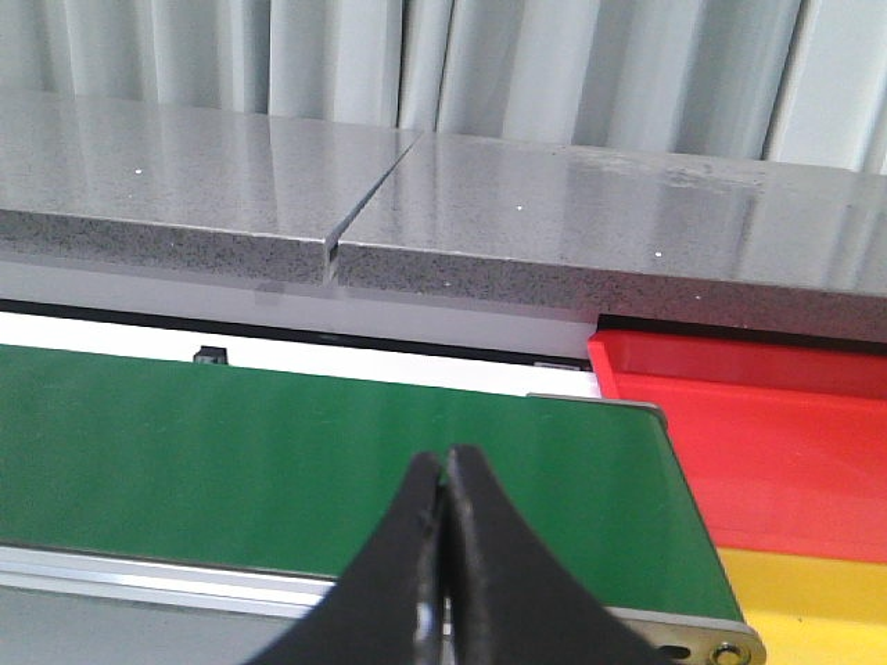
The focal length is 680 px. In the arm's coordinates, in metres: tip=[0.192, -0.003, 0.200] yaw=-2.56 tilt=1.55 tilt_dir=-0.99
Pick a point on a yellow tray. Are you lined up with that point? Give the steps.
Yellow tray: at (819, 610)
Going straight down, the gripper lands: below the image
Gap right in the image: about 0.195 m
Gap up in the image: about 0.169 m
Image right, in the arm's axes = (cos(yaw), sin(yaw)) = (cos(-2.56), sin(-2.56)) = (-0.836, -0.549)
Image up, in the arm's axes = (-sin(yaw), cos(yaw)) = (0.549, -0.836)
Move = gap right * image right + gap up * image up = 0.195 * (-0.836, -0.549) + 0.169 * (0.549, -0.836) = (-0.070, -0.248) m
Goal = tip + move = (0.192, -0.003) + (-0.070, -0.248) = (0.122, -0.251) m
Distance to move = sqrt((-0.070)^2 + (-0.248)^2) = 0.258 m
Lined up (within 0.02 m)? 0.258 >= 0.02, so no
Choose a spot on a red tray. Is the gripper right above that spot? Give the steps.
Red tray: at (749, 431)
Going straight down, the gripper lands: below the image
Gap right in the image: about 0.231 m
Gap up in the image: about 0.340 m
Image right, in the arm's axes = (cos(yaw), sin(yaw)) = (cos(-2.56), sin(-2.56)) = (-0.836, -0.549)
Image up, in the arm's axes = (-sin(yaw), cos(yaw)) = (0.549, -0.836)
Move = gap right * image right + gap up * image up = 0.231 * (-0.836, -0.549) + 0.340 * (0.549, -0.836) = (-0.006, -0.411) m
Goal = tip + move = (0.192, -0.003) + (-0.006, -0.411) = (0.186, -0.414) m
Distance to move = sqrt((-0.006)^2 + (-0.411)^2) = 0.411 m
Lined up (within 0.02 m)? 0.411 >= 0.02, so no
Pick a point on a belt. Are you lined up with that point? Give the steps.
Belt: at (277, 444)
Going straight down, the gripper lands: below the image
Gap right in the image: about -0.076 m
Gap up in the image: about 0.188 m
Image right, in the arm's axes = (cos(yaw), sin(yaw)) = (cos(-2.56), sin(-2.56)) = (-0.836, -0.549)
Image up, in the arm's axes = (-sin(yaw), cos(yaw)) = (0.549, -0.836)
Move = gap right * image right + gap up * image up = -0.076 * (-0.836, -0.549) + 0.188 * (0.549, -0.836) = (0.167, -0.115) m
Goal = tip + move = (0.192, -0.003) + (0.167, -0.115) = (0.359, -0.118) m
Distance to move = sqrt(0.167^2 + (-0.115)^2) = 0.203 m
Lined up (within 0.02 m)? 0.203 >= 0.02, so no
